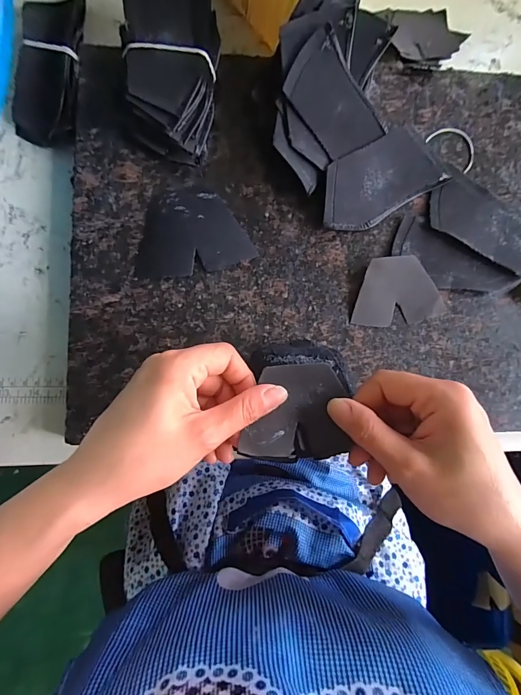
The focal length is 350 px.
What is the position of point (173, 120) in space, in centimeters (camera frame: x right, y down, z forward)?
(-7.0, -18.2, 28.3)

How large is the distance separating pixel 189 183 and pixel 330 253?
14.3 centimetres

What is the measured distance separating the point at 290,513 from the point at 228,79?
1.398 feet

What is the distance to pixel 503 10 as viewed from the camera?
1.303 ft

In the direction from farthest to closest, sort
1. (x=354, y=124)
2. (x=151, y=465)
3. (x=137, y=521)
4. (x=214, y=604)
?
(x=137, y=521)
(x=354, y=124)
(x=214, y=604)
(x=151, y=465)

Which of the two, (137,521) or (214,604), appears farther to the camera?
(137,521)

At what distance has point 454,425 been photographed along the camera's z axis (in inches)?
8.13

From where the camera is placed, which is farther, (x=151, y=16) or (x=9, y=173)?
(x=9, y=173)

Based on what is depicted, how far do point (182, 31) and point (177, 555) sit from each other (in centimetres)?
47.8

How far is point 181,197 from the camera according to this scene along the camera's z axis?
1.029ft

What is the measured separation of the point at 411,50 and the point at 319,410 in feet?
1.219

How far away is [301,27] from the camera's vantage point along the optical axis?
0.961ft

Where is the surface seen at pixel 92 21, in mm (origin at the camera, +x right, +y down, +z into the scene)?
(-162, -315, 342)

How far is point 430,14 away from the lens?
0.373m

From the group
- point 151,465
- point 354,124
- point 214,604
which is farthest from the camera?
point 354,124

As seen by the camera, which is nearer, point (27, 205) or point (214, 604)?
point (214, 604)

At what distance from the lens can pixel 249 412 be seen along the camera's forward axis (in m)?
0.228

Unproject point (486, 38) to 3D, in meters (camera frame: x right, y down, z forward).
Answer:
(0.249, -0.340, 0.390)

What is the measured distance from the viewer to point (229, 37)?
0.365m

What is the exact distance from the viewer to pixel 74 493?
193mm

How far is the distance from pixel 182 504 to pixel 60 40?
1.512 ft

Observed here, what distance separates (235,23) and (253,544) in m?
0.534

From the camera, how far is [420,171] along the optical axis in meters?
0.337
